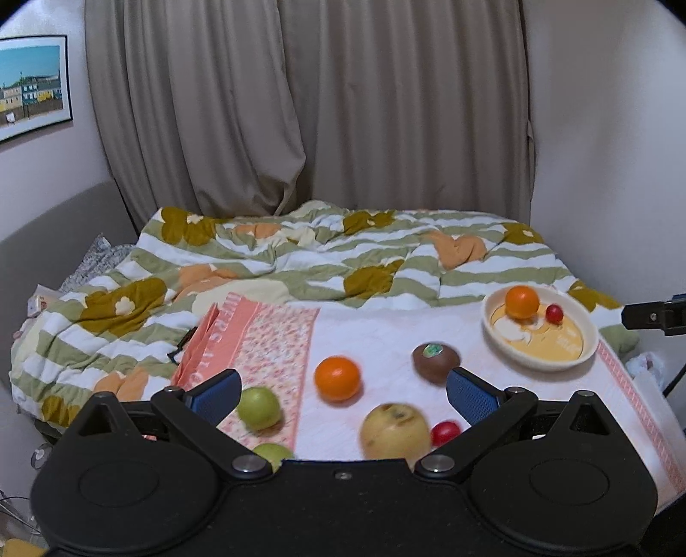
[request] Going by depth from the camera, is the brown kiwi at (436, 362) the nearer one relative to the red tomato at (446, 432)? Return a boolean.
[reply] false
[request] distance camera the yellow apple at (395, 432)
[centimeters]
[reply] ~27.2cm
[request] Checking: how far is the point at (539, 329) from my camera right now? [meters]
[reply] ~0.434m
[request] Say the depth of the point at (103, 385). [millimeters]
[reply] ~640mm
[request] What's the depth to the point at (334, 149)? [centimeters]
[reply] ~135.5cm
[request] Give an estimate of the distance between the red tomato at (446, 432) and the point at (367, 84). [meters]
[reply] ~1.402m
